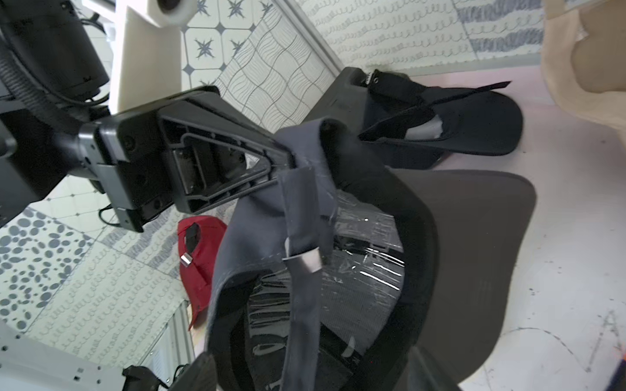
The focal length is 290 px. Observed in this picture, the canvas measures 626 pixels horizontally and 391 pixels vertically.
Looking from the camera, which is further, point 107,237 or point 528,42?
point 107,237

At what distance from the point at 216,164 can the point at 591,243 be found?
1.088ft

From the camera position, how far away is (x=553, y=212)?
302mm

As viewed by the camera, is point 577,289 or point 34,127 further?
point 577,289

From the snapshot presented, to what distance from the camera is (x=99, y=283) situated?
2.219 feet

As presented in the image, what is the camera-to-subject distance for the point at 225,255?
0.572 ft

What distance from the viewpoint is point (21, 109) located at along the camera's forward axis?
0.20 m

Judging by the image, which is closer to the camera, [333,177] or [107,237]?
[333,177]

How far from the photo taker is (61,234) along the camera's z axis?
0.62 metres

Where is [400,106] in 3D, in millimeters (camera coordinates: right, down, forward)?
(144, -138, 489)

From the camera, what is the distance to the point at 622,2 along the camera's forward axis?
0.27m

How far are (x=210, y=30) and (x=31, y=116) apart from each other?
558 mm

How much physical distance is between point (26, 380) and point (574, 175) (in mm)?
669

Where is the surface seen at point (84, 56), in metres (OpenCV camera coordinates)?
(-0.157, -0.089, 0.198)

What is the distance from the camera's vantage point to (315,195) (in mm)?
164

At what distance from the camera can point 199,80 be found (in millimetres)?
681

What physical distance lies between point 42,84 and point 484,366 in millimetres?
406

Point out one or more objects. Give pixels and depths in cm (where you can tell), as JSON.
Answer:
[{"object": "small silver metal buckle", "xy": [309, 263], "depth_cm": 15.6}, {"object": "limp grey strap", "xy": [299, 326]}]
